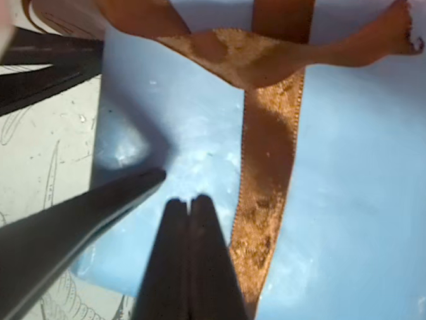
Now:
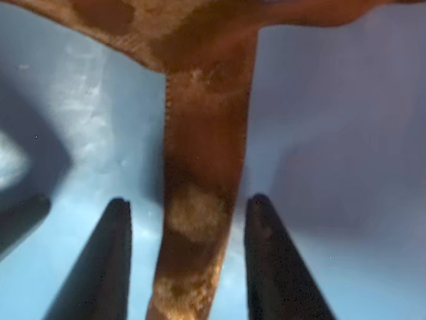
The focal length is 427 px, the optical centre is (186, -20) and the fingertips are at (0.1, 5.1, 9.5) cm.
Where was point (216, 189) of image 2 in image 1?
[274, 175]
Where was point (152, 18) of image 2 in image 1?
[238, 53]
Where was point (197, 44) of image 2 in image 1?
[266, 71]
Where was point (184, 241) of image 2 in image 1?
[252, 209]
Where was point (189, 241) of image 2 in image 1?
[255, 210]
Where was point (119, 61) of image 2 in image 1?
[215, 81]
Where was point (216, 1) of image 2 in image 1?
[278, 44]
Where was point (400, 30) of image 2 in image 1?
[403, 73]
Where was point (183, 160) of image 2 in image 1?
[253, 153]
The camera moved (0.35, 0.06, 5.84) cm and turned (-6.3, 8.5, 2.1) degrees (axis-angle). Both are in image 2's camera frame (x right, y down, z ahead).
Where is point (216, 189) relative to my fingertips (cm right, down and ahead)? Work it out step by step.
In image 1: (274, 175)
Lens distortion: small
Without the rotation = (274, 175) rotated by (6.3, -8.5, -2.1) degrees = (213, 116)
Disparity in y = 116 - 189 = -73 px
Pixels from centre = 116 - (-20) = 136 px
Depth = (focal length × move down - pixels from centre × move ahead) / disparity = (427 × 0.06 - 136 × 5.84) / (-73) = (25.62 - 794.24) / (-73) = -768.62 / (-73) = 10.5 cm
Right of the camera ≈ 0.7 cm
Down from the camera ≈ 4.8 cm
From the fingertips = (right, down, depth) - fingertips = (0.7, 4.8, 10.5) - (0.1, 5.1, 9.5) = (0.6, -0.3, 1.0) cm
Between the fingers? maybe
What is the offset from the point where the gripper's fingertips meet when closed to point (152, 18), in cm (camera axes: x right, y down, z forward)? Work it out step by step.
In image 1: (238, 53)
Lens distortion: small
Without the rotation = (238, 53) rotated by (6.3, -8.5, -2.1) degrees = (176, 4)
Disparity in x = 176 - 152 = 24 px
Pixels from centre = 176 - 186 = -10 px
Depth = (focal length × move right - pixels from centre × move ahead) / disparity = (427 × 0.35 - (-10) × 5.84) / 24 = (149.45 - (-58.4)) / 24 = 207.85 / 24 = 8.7 cm
Right of the camera = (x - centre x) × depth / focal length = (152 - 186) × 8.7 / 427 = -0.7 cm
Down from the camera = (y - centre y) × depth / focal length = (18 - (-20)) × 8.7 / 427 = 0.8 cm
From the fingertips = (right, down, depth) - fingertips = (-0.7, 0.8, 8.7) - (0.1, 5.1, 9.5) = (-0.8, -4.3, -0.8) cm
Between the fingers? no
